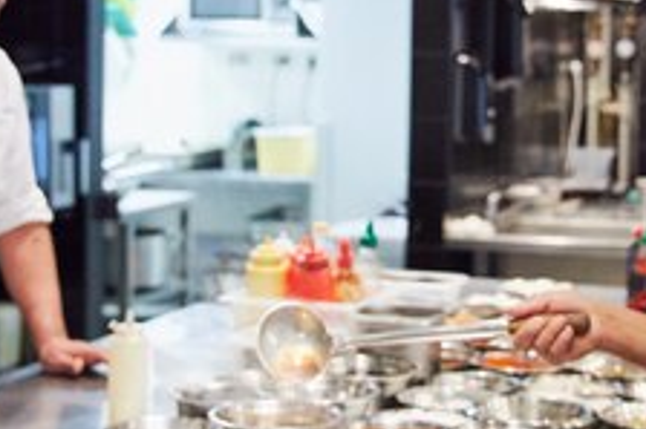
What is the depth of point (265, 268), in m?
3.506
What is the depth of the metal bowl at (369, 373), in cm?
293.4
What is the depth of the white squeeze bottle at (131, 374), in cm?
254.1
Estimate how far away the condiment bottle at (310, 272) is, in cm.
344.7
